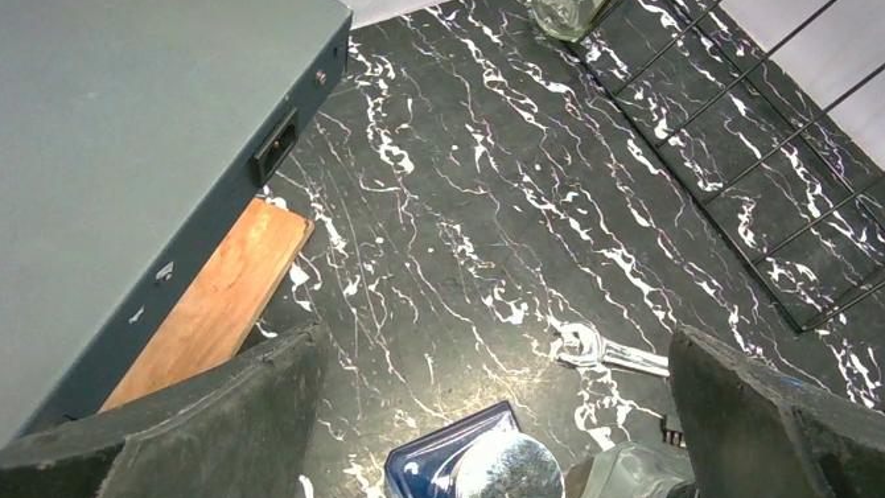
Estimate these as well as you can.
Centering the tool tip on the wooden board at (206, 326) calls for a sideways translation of 242 mm left.
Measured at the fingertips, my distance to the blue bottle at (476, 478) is 50 mm.
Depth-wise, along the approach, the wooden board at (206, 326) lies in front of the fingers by 177 mm.
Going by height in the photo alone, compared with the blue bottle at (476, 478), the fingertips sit higher.
